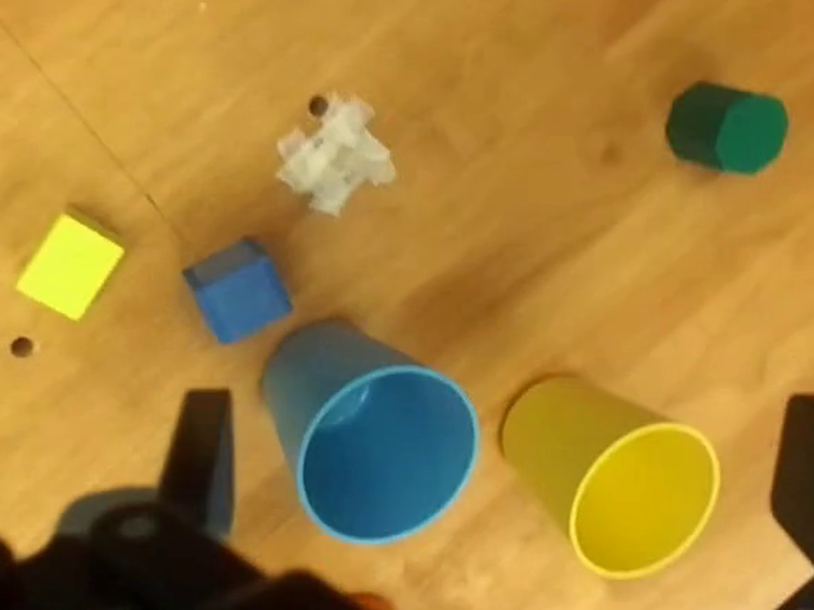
[request] What's the grasp width for the yellow cup seen at (612, 501)?
[reply] 9.8 cm
[request] How far apart, point to point, are the yellow cup seen at (612, 501) and the blue cup seen at (377, 422)?
[reply] 12.8 cm
